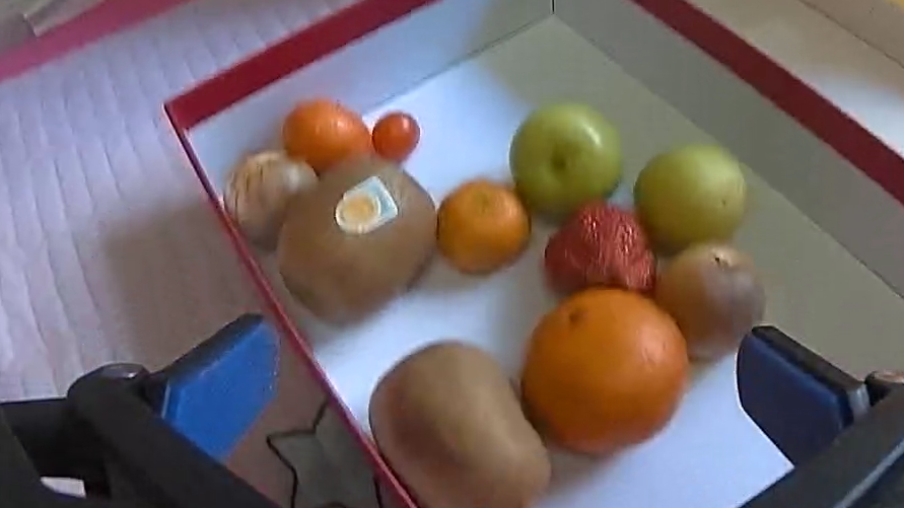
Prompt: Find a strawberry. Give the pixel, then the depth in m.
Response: 598,249, 0.28m

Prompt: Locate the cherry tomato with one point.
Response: 395,134

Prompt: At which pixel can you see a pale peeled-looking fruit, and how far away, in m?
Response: 267,189, 0.31m

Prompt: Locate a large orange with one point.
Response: 604,369

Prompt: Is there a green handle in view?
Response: no

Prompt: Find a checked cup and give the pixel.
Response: not in view

